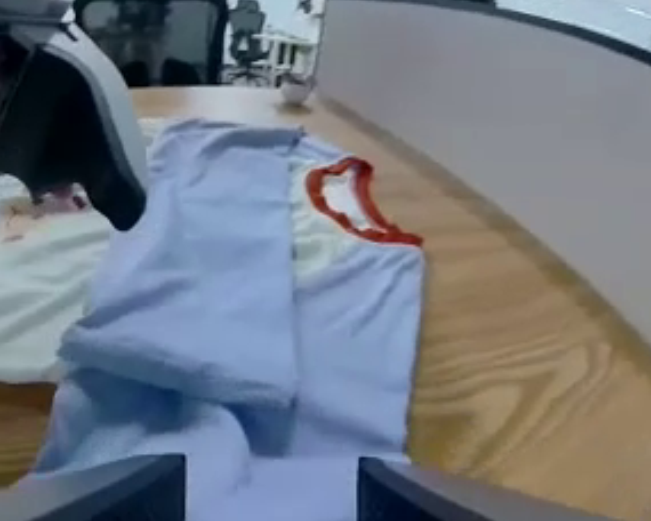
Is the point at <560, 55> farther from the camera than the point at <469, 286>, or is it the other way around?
point at <560, 55>
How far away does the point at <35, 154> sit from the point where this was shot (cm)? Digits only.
13.9
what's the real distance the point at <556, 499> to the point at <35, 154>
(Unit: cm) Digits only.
34.2
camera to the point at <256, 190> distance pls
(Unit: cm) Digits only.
34.9
